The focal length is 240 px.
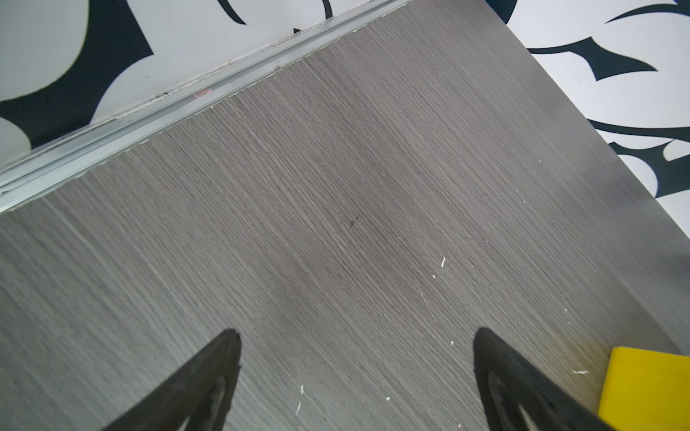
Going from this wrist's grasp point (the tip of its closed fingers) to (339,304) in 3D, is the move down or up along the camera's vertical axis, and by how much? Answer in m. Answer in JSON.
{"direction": "down", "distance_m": 0.020}

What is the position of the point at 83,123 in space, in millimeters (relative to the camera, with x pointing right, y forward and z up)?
(-239, 217, 74)

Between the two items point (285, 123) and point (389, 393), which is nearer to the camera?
point (389, 393)

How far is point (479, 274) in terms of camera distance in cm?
24.6

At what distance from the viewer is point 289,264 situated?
0.194 m

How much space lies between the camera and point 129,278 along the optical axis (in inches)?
6.42

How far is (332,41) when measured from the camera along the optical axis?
0.286 m

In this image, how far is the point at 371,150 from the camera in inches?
9.98

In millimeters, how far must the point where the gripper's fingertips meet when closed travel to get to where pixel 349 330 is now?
107

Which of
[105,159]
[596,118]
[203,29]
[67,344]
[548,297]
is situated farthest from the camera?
[596,118]

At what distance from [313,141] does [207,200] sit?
4.17 inches

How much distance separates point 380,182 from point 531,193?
21.2 centimetres

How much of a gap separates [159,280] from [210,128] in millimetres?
121

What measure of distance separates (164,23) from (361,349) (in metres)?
0.306

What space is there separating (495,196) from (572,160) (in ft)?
0.592

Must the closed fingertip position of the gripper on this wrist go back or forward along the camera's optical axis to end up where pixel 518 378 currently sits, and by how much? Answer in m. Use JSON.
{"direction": "back", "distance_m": 0.025}

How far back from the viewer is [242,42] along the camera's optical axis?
0.278 m

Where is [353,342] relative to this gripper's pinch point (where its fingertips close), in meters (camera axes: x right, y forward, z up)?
(0.005, 0.097, -0.047)

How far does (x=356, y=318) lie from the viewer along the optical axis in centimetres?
19.7

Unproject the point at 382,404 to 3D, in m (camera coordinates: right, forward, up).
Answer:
(0.026, 0.186, -0.139)

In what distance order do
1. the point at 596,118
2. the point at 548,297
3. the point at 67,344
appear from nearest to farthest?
the point at 67,344, the point at 548,297, the point at 596,118

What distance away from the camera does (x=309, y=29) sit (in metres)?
0.333

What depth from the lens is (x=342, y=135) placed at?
248 mm

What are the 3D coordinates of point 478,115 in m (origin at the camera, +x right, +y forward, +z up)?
(0.173, 0.322, 0.119)

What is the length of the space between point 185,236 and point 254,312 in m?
0.074

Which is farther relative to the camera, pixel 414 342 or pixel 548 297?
pixel 548 297

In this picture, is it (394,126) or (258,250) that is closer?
(258,250)
